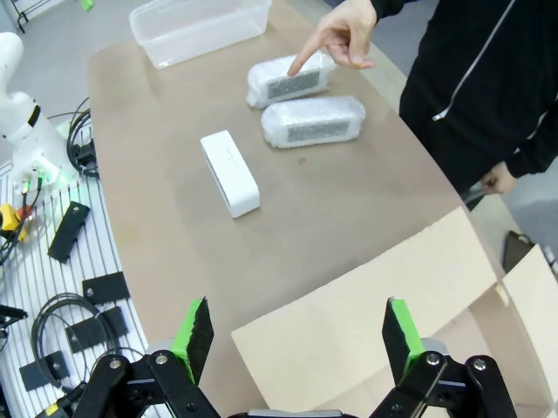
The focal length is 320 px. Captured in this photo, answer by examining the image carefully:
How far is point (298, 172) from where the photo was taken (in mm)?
544

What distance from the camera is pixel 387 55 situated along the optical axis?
1925mm

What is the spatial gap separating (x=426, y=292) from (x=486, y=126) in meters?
0.404

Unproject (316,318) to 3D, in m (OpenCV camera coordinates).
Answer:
(0.040, 0.111, 0.329)

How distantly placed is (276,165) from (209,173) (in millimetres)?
119

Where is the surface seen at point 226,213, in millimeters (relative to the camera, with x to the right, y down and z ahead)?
(-87, -4, 512)

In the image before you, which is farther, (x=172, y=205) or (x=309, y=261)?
(x=172, y=205)

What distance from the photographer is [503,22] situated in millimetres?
371

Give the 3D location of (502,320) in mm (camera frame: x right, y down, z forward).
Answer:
(336, 158, 371)

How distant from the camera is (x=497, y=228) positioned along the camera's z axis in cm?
146.0

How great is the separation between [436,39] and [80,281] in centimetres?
94.2

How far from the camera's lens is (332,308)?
333 millimetres

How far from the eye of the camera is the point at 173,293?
45.8 cm

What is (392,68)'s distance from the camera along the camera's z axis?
1855 millimetres

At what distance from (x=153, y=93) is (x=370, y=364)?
2.157 feet

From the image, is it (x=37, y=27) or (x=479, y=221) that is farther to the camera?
(x=37, y=27)

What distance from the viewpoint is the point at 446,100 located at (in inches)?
22.80

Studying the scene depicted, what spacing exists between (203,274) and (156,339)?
12.6 centimetres

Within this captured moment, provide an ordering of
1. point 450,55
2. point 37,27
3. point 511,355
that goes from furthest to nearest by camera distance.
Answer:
point 37,27 → point 450,55 → point 511,355

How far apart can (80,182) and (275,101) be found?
529 mm

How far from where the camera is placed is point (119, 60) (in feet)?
2.221

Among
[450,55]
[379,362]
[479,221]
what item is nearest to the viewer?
[379,362]

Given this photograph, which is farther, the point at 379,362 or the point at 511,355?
the point at 511,355
